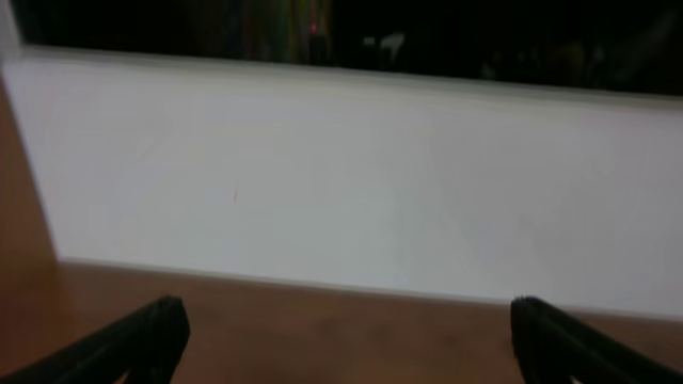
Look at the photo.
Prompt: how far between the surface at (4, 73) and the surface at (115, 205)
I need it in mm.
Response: 248 mm

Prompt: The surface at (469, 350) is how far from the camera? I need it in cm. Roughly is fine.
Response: 53 cm

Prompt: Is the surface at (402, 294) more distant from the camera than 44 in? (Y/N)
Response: N

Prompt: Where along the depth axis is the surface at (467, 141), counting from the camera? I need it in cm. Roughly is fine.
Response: 53 cm

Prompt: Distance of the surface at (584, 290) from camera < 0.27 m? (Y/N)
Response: N

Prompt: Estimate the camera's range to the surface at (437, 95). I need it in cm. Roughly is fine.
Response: 51 cm

